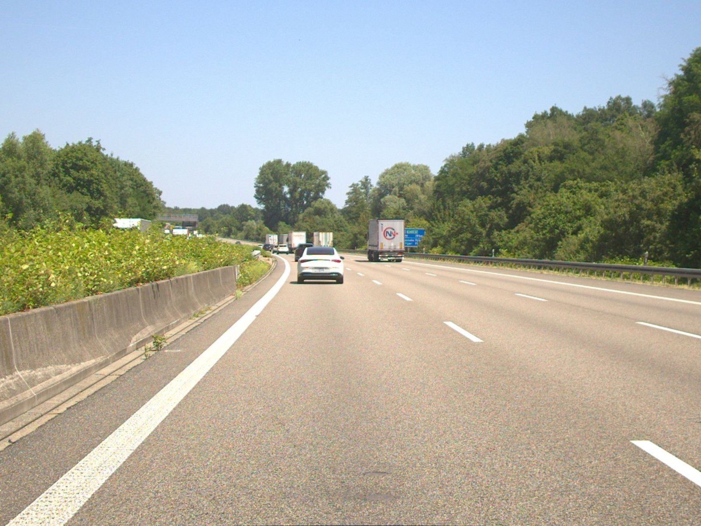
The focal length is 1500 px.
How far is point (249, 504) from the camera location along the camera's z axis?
897 centimetres

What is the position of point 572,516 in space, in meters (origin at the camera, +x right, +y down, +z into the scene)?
(1.26, 1.43, 8.51)

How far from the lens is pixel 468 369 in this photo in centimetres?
1835

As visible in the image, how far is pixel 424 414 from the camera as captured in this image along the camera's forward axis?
541 inches

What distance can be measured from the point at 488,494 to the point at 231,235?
131ft

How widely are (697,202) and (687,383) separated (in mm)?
53192

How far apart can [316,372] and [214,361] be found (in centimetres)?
218

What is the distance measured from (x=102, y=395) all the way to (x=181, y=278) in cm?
1383

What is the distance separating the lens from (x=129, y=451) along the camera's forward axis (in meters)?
11.1

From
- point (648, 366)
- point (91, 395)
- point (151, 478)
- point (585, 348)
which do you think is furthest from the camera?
point (585, 348)

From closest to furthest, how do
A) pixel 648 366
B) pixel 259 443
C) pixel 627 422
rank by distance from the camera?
pixel 259 443 → pixel 627 422 → pixel 648 366

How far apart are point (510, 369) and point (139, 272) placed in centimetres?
668

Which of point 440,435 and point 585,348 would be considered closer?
point 440,435

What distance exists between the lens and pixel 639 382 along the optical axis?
16.8m

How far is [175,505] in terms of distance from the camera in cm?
882

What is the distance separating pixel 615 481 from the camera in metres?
9.80

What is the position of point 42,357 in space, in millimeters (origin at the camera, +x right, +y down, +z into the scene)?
(-3007, 914, 14668)

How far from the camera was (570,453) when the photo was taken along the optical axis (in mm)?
11111

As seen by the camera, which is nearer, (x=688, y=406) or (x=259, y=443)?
(x=259, y=443)

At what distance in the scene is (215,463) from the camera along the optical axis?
1063 centimetres

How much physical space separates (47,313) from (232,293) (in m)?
24.8

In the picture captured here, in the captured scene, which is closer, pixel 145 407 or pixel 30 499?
pixel 30 499

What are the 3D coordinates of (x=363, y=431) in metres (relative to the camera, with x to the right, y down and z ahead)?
(0.11, 1.38, 12.37)
